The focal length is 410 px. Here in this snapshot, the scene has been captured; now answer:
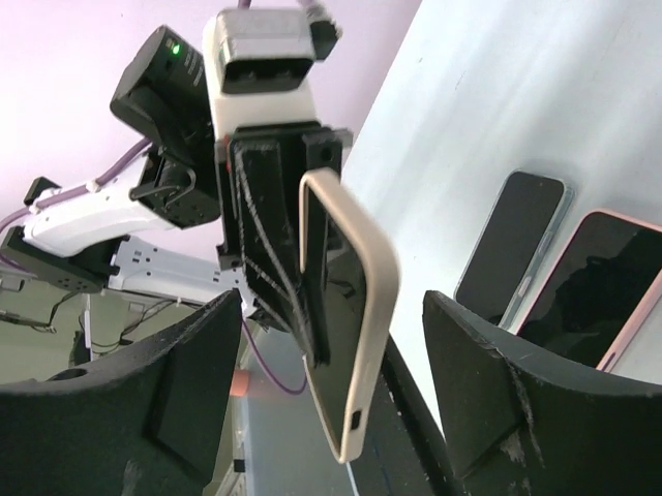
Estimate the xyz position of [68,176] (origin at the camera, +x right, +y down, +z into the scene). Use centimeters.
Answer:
(-50.1, -14.0, 75.1)

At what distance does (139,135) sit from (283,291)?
643 mm

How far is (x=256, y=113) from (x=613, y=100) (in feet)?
0.984

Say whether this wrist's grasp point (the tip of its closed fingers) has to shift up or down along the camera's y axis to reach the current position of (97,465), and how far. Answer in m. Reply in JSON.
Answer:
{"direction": "down", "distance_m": 0.017}

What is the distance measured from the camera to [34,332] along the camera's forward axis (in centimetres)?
93.1

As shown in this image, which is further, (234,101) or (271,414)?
(271,414)

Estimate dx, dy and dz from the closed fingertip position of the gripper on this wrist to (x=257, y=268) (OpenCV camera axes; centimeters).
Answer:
(-4.7, -0.6, 10.0)

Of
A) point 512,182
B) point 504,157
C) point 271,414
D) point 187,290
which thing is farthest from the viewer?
point 271,414

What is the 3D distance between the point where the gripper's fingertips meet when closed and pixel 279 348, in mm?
775

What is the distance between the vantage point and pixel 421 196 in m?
0.550

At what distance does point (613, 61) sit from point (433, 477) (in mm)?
416

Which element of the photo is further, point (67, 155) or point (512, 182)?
point (67, 155)

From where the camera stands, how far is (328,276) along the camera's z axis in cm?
18.8

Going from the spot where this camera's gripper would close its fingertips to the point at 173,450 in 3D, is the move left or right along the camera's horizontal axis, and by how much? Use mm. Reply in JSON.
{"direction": "left", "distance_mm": 33}

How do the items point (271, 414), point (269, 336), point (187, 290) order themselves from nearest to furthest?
1. point (187, 290)
2. point (271, 414)
3. point (269, 336)

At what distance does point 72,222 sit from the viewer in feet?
1.299

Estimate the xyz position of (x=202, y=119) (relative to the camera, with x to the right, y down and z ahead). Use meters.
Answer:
(-0.089, -0.088, 0.269)

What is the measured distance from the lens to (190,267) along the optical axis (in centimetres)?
54.9

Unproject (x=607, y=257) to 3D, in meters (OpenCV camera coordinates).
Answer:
(0.198, 0.005, 0.291)

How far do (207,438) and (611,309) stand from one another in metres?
0.284

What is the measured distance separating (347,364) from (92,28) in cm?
73.4

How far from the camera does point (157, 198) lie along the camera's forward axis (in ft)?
1.108

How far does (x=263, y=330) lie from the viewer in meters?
1.031

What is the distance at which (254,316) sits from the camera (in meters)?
0.592

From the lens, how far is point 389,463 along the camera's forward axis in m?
0.459

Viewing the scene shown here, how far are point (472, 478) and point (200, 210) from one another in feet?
0.965

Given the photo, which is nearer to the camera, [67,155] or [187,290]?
[187,290]
